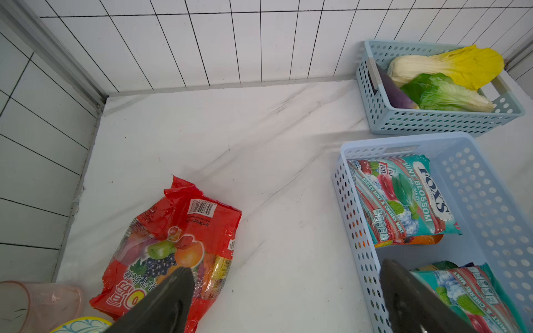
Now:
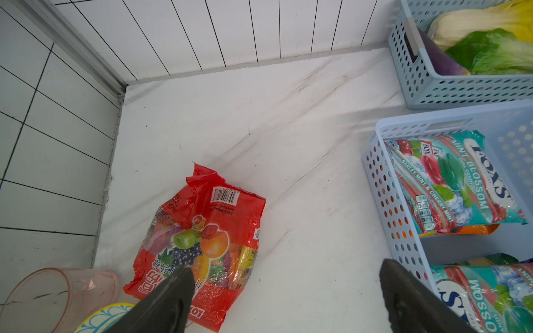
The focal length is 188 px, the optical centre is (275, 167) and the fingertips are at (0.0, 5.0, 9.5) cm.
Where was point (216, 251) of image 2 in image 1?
[191, 262]
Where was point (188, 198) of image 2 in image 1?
[165, 209]
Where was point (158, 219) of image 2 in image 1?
[133, 230]
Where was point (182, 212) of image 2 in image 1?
[157, 224]
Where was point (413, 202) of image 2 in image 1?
[371, 215]
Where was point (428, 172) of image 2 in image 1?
[384, 189]
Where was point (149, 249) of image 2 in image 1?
[121, 259]
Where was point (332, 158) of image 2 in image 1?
[305, 174]
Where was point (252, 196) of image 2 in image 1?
[228, 208]
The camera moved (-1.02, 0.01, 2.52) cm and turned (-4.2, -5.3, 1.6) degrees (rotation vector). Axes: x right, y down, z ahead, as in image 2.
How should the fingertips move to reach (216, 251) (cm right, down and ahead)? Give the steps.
In image 1: (191, 262)
Lens distortion: small
With the camera's turn undone = (191, 262) rotated by (4.2, 5.3, -1.6) degrees = (216, 244)
Disparity in y = 244 - 251 = -7 px, too small to triangulate
Depth: about 23.2 cm
Right of the camera: about -7.3 cm
Down from the camera: about 9.8 cm
Offset = (right, down, depth) - fingertips = (-7.3, 9.8, 23.2) - (0.0, 5.0, 9.5) = (-7.3, 4.8, 13.7) cm
Would the fingertips close on that exact spot? no
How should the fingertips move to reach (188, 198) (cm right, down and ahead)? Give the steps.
In image 1: (165, 209)
Lens distortion: small
With the camera's turn undone = (165, 209) rotated by (4.2, 5.3, -1.6) degrees = (189, 196)
Disparity in y = 196 - 198 = -2 px, too small to triangulate
Depth: about 26.3 cm
Right of the camera: about -12.2 cm
Down from the camera: about 4.1 cm
Offset = (right, down, depth) - fingertips = (-12.2, 4.1, 26.3) - (0.0, 5.0, 9.5) = (-12.2, -0.9, 16.8) cm
Would the fingertips close on that exact spot? no
